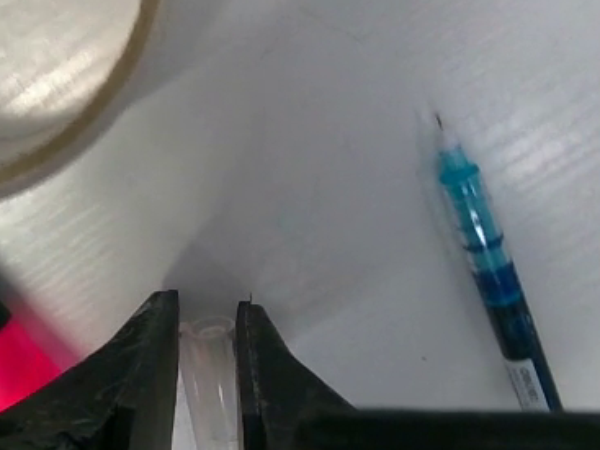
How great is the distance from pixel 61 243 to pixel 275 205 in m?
0.049

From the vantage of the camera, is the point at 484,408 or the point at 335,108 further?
the point at 484,408

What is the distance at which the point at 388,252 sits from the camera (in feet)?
0.507

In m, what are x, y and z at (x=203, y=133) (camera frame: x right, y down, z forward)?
(-0.021, -0.020, 0.138)

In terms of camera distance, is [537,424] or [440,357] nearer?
[537,424]

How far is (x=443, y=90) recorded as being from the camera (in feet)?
0.479

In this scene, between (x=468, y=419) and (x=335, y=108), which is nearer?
(x=468, y=419)

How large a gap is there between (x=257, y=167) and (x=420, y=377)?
6.9 centimetres

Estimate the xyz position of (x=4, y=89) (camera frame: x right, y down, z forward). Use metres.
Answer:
(-0.061, -0.028, 0.128)

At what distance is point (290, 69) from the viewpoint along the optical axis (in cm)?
13.8

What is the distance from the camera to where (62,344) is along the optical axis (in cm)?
14.5

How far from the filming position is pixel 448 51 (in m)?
0.144

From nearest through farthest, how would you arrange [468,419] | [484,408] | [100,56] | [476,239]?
[468,419]
[100,56]
[476,239]
[484,408]

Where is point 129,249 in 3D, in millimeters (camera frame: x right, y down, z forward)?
(-39, 6, 142)

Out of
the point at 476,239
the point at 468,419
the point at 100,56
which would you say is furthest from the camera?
the point at 476,239

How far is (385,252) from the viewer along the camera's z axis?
154mm

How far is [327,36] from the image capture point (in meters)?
0.138

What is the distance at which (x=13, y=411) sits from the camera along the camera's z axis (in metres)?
0.077

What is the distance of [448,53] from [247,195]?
0.053 meters

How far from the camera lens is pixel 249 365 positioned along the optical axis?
0.101 meters

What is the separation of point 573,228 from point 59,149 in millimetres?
123

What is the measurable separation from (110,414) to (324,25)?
93 mm

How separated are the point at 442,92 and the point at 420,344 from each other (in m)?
0.061
